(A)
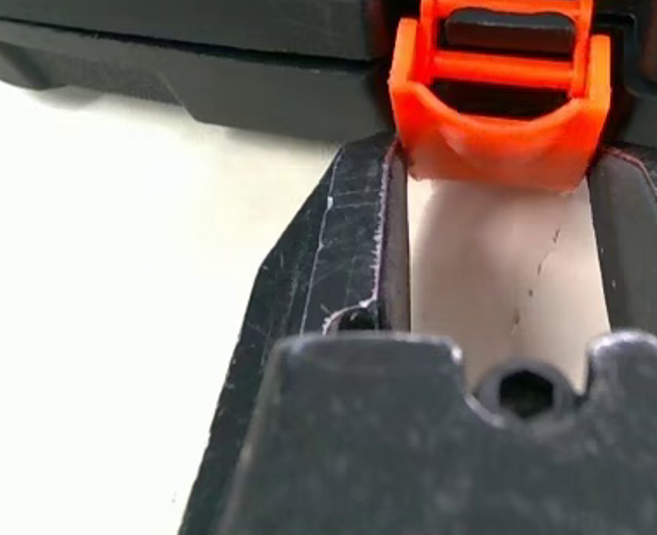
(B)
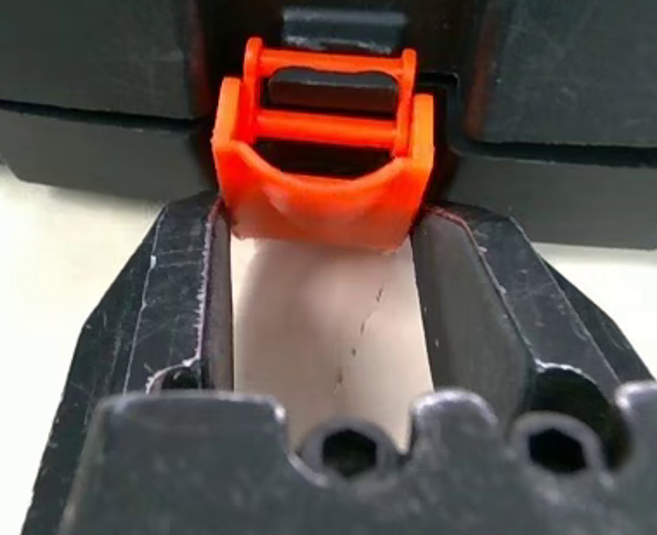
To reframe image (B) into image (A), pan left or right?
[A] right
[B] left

[B]

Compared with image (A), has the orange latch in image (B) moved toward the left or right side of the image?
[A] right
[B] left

[B]

